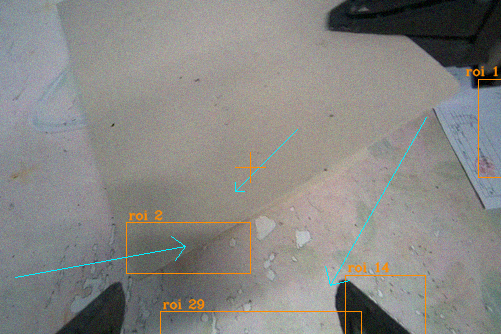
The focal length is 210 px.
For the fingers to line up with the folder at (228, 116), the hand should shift 2 mm right.
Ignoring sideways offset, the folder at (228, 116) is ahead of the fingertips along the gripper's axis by 96 mm.
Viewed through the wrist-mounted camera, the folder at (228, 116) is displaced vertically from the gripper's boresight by 46 mm up.
